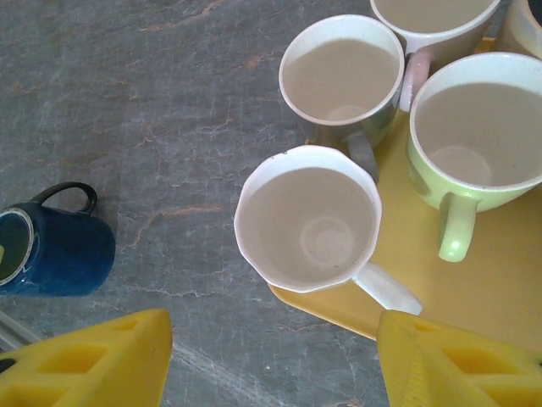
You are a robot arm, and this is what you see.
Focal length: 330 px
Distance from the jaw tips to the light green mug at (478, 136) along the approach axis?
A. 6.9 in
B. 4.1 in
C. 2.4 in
A
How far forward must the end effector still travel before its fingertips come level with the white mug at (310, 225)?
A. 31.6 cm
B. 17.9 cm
B
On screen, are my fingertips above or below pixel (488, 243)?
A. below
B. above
A
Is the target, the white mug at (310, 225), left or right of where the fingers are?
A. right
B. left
A
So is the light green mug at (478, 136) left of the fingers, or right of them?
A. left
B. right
B
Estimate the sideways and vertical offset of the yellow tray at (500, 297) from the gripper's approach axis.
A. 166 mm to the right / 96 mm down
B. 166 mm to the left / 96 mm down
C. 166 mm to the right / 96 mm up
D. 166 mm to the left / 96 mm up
A
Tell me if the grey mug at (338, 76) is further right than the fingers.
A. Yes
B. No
A
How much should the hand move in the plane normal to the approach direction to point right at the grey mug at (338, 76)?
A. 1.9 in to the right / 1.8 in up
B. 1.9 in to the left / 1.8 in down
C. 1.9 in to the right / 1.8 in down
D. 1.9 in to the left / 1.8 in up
A
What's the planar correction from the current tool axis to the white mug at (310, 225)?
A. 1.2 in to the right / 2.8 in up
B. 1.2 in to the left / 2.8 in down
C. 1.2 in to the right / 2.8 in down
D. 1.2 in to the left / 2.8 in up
C
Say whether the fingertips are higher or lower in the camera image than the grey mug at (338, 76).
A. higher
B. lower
B
